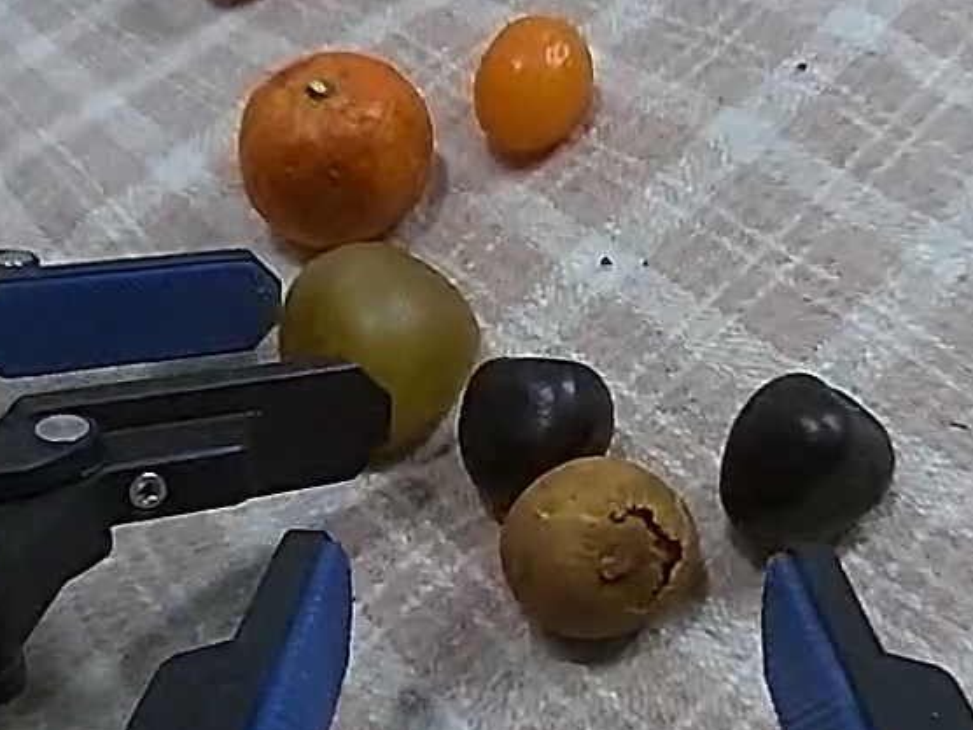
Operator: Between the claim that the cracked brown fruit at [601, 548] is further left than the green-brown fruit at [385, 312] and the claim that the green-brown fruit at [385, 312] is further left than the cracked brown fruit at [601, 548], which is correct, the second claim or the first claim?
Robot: the second claim
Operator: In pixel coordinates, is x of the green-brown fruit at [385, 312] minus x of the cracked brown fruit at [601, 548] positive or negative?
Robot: negative
